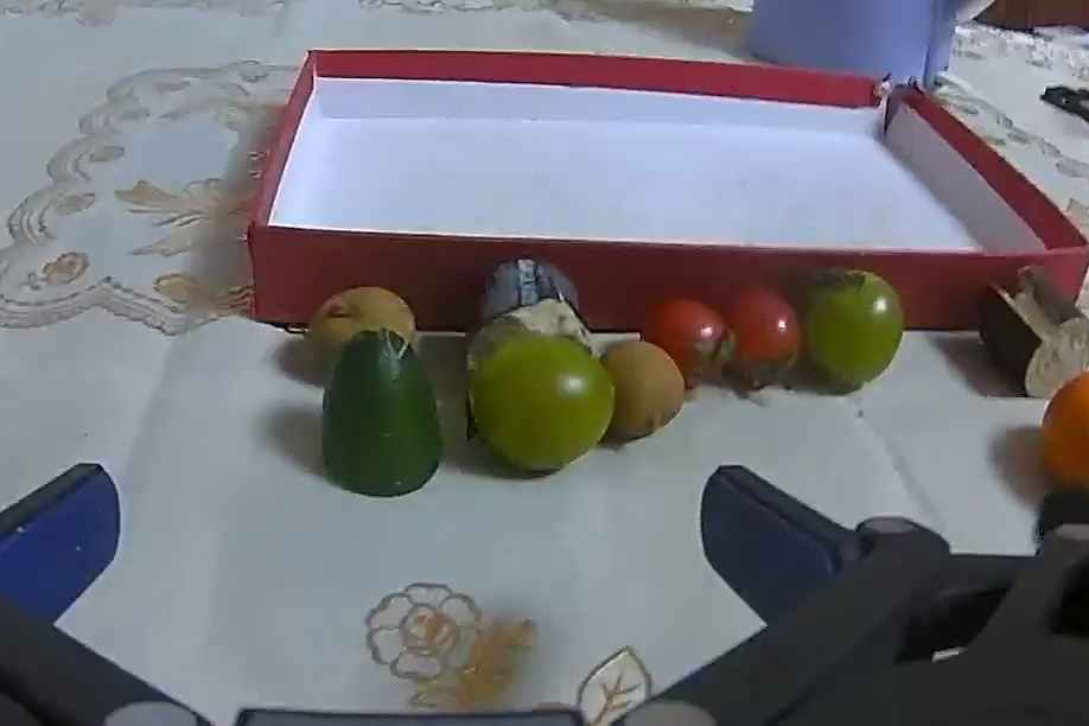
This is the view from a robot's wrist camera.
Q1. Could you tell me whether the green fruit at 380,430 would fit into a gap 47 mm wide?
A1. Yes.

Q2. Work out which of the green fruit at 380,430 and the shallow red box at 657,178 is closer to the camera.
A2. The green fruit.

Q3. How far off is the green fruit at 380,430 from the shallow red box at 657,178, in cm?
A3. 21.9 cm.

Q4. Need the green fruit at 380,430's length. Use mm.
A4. 41 mm.

